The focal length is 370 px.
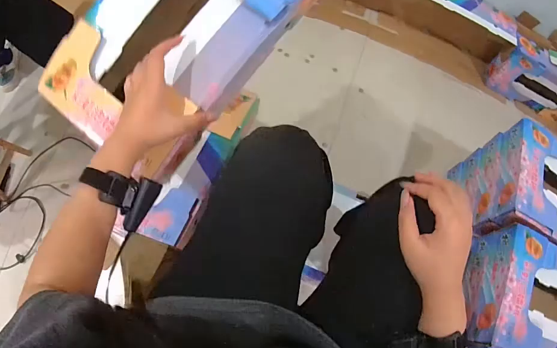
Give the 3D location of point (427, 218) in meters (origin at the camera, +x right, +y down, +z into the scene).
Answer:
(0.160, 0.045, 0.372)

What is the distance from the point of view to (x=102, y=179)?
377 millimetres

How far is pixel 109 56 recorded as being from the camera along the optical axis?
1.512 ft

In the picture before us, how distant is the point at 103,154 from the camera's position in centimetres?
38.9

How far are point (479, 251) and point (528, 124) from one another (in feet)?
1.048

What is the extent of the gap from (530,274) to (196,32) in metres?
0.735

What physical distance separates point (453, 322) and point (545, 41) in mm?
1212

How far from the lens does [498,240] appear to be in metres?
0.684

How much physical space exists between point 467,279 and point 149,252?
0.700 metres

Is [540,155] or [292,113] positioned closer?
[540,155]

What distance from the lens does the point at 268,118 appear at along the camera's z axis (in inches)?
44.53

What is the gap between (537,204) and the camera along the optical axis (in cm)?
64.9

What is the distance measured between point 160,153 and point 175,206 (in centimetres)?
22.6

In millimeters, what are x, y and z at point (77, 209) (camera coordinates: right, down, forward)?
(-207, 34, 341)

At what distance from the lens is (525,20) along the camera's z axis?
0.985 m

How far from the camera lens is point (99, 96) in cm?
46.2

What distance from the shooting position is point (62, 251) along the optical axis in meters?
0.325

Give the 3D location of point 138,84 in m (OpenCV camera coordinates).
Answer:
(-0.170, -0.114, 0.423)

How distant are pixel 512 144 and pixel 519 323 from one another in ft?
1.326
